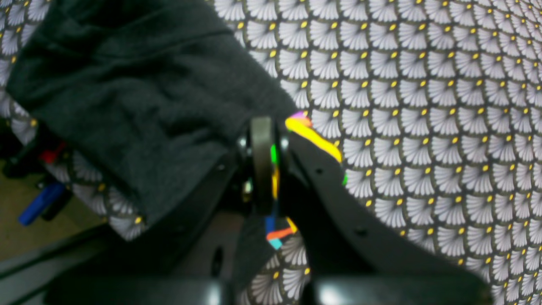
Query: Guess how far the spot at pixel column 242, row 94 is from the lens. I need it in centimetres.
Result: Approx. 17.6 cm
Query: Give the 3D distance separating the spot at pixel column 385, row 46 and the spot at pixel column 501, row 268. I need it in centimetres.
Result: Approx. 23.0 cm
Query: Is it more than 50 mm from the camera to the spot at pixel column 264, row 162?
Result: Yes
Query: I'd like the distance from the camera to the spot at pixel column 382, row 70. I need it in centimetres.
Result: Approx. 21.1 cm
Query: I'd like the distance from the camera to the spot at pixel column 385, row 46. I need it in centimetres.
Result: Approx. 21.2 cm
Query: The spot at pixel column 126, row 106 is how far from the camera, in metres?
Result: Approx. 0.166 m
